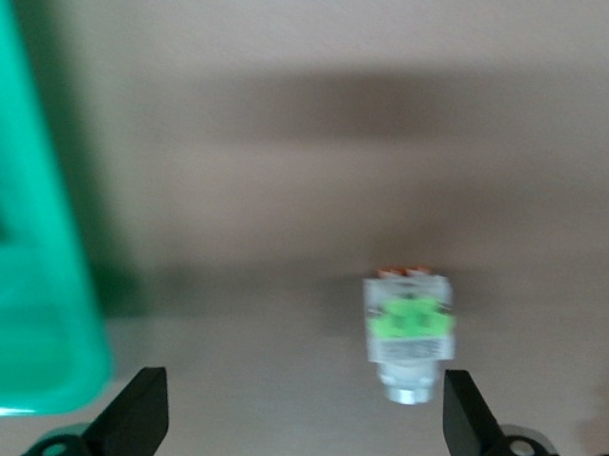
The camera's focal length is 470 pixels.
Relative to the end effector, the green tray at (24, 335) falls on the left.
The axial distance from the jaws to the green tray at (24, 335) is 0.09 m.
